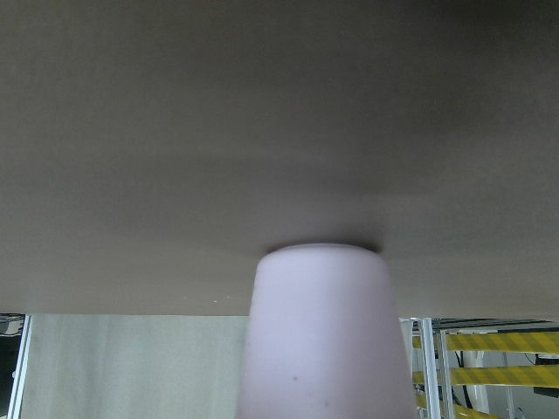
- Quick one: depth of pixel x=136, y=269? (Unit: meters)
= 0.225
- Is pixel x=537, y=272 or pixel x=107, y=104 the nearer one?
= pixel x=107, y=104
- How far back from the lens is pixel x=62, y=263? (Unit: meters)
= 0.207
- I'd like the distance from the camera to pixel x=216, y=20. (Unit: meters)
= 0.050
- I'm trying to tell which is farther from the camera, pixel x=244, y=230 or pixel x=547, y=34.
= pixel x=244, y=230
